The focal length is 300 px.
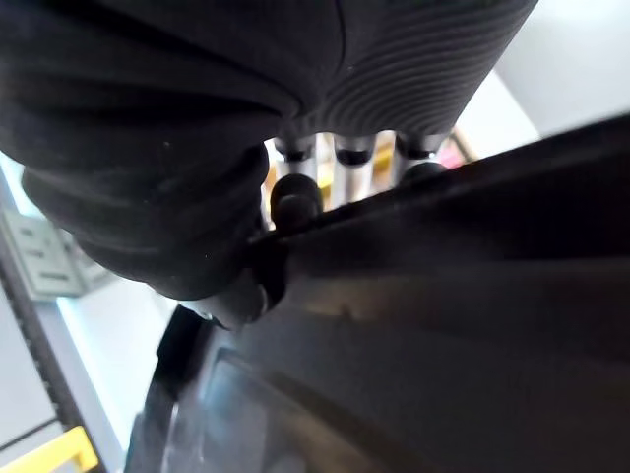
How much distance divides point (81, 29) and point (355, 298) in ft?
0.210

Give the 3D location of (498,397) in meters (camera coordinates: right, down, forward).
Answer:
(0.029, 0.022, 0.045)

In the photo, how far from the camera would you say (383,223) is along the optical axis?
6.1 centimetres

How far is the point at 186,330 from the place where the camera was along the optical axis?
0.662 ft

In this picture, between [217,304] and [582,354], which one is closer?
[582,354]

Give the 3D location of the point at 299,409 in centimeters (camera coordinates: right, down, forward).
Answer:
(-0.2, 4.3, 8.0)

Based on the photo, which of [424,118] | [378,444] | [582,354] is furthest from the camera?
[424,118]

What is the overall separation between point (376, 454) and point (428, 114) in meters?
0.086

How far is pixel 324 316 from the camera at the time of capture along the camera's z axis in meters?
0.079

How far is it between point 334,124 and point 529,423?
0.082 metres

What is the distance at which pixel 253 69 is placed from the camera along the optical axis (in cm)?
4.8

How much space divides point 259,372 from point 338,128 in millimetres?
85

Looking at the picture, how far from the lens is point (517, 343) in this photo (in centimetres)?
4.4

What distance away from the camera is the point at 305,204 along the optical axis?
0.101 m

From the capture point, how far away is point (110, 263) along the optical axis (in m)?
0.061

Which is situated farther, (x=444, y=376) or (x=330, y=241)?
(x=330, y=241)

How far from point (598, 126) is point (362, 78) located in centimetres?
4.6

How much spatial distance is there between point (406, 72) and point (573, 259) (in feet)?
0.166

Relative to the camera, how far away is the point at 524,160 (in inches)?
1.68

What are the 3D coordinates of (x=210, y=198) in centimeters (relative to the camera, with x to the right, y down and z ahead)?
(-1.9, -1.0, 5.7)

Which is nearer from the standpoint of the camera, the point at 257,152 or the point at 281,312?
the point at 257,152

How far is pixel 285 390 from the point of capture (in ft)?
0.286

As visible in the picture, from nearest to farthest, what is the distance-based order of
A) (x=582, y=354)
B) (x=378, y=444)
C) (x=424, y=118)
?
1. (x=582, y=354)
2. (x=378, y=444)
3. (x=424, y=118)
